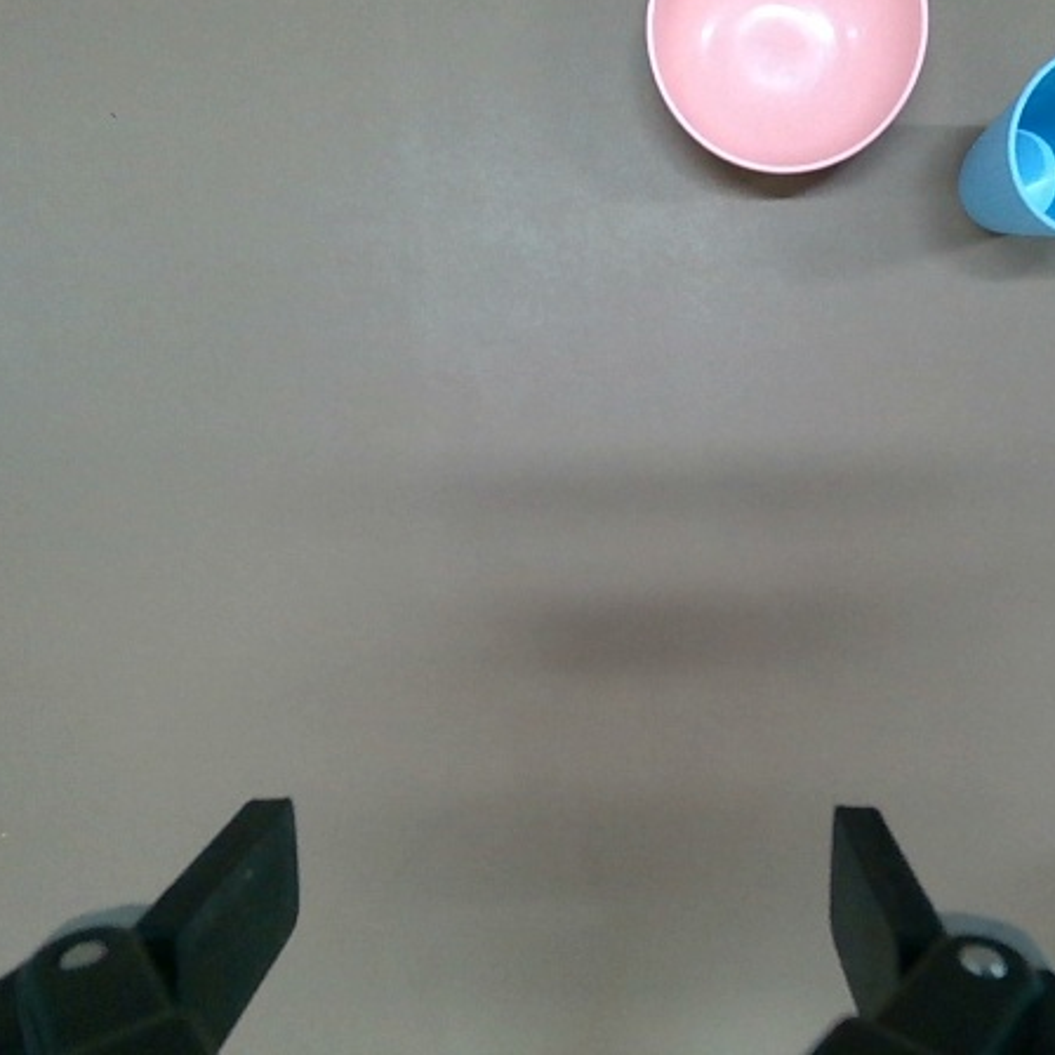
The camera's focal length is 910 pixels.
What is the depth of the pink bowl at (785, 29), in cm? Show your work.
True size ≈ 13.3 cm
Edge pixels: (648, 49), (924, 49)
Size in pixels = 924 - 648 = 276 px
Distance from the camera = focal length · true size / size in pixels = 910 · 13.3 / 276 = 43.9 cm
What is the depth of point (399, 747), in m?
0.556
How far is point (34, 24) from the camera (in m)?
0.486
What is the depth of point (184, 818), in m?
0.566
